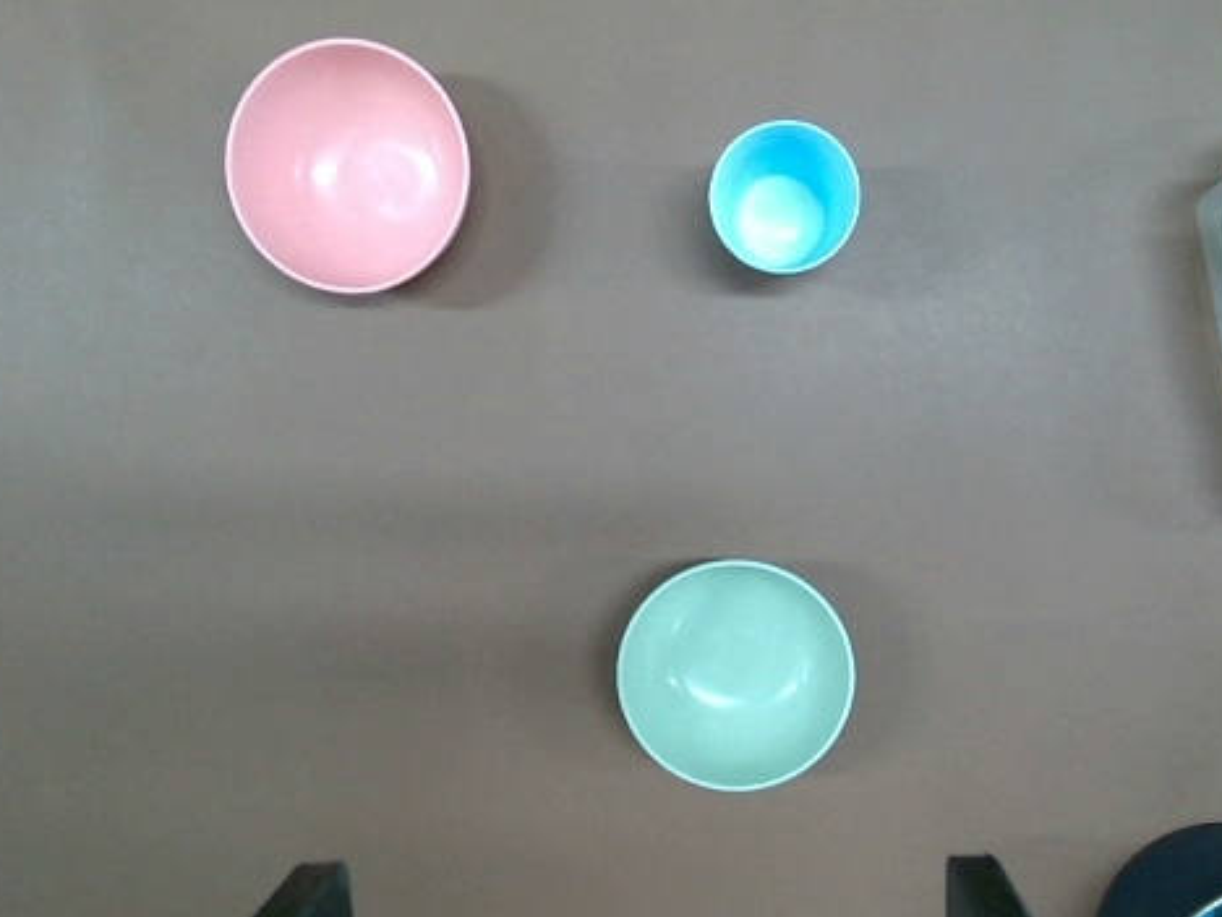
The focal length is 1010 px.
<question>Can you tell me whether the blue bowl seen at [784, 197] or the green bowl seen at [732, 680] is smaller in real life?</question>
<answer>blue bowl</answer>
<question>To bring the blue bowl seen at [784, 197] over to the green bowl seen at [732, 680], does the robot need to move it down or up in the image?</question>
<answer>down</answer>
